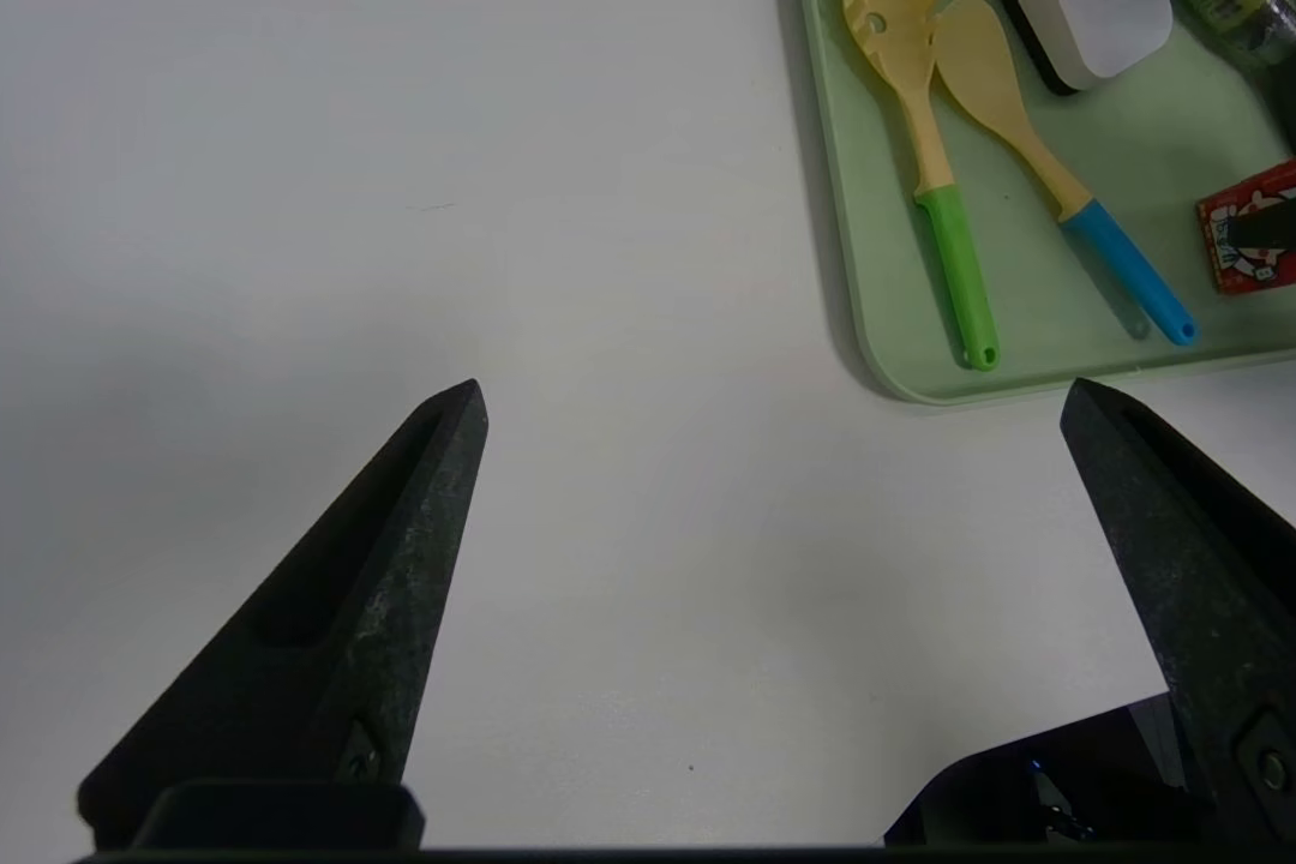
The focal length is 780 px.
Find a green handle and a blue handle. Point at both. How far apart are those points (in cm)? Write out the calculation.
Green handle: pixel (939, 199), depth ≈ 31.3 cm
Blue handle: pixel (1089, 223), depth ≈ 33.5 cm
Gap across the image ≈ 7.3 cm
Depth gap = 33.5 − 31.3 = 2.2 cm
Total distance = √(gap across the image² + depth gap²) = √(7.3² + 2.2²) = 7.6 cm
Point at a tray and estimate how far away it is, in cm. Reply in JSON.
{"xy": [1163, 136], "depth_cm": 36.6}
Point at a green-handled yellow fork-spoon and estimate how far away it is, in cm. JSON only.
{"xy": [907, 58], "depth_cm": 31.2}
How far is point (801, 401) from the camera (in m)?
0.306
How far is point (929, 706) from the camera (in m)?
0.311
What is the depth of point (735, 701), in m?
0.289
